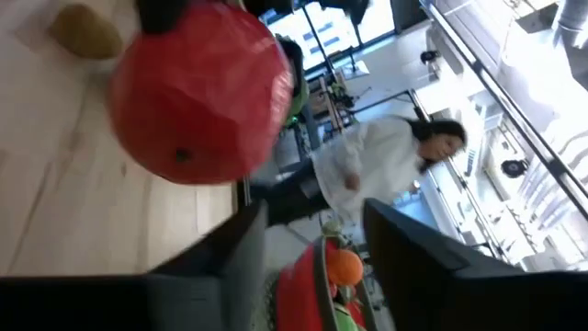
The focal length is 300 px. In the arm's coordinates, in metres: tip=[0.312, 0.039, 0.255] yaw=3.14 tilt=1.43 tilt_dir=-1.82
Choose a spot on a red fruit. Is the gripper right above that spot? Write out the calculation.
Red fruit: at (199, 92)
Spot straight below the gripper: left of the picture
Offset right in the picture ≈ -0.053 m (measured parallel to the ground, though from here the point appears right of the landing spot)
Offset up in the picture ≈ 0.025 m
Picture right, in the arm's axes = (cos(yaw), sin(yaw)) = (cos(3.14), sin(3.14)) = (-1.000, 0.002)
Picture up, in the arm's axes = (-sin(yaw), cos(yaw)) = (-0.002, -1.000)
Move = offset right · picture right + offset up · picture up = -0.053 · (-1.000, 0.002) + 0.025 · (-0.002, -1.000) = (0.053, -0.025) m
New position = tip + move = (0.312, 0.039) + (0.053, -0.025) = (0.365, 0.014) m
Length of the move = √(0.053² + (-0.025)²) = 0.059 m
Lined up (within 0.02 m)? 0.059 ≥ 0.02, so no
